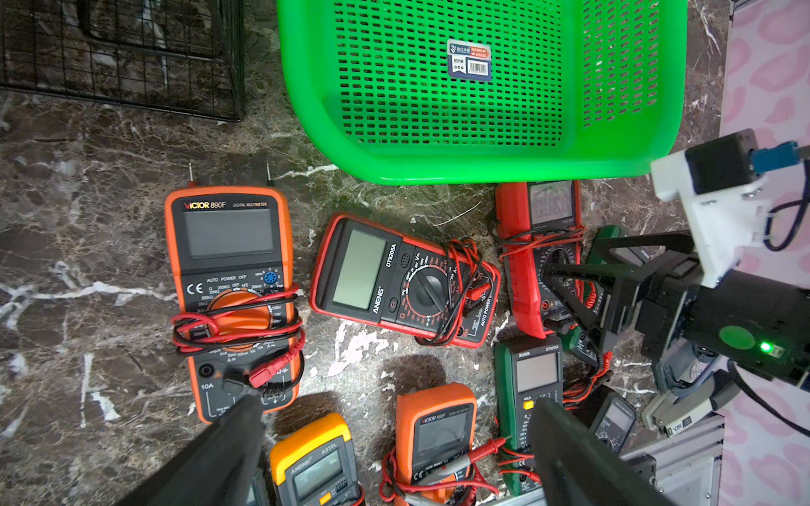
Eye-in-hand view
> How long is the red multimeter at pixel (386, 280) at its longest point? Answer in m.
I'd say 0.18 meters.
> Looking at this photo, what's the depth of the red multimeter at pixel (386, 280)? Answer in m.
The red multimeter at pixel (386, 280) sits about 0.26 meters away.
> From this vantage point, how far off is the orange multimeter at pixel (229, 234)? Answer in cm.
I'd estimate 21 centimeters.
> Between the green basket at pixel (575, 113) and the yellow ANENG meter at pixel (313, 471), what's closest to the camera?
The nearer one is the yellow ANENG meter.
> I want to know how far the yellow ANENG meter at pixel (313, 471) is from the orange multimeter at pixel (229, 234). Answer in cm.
It's about 20 centimeters.
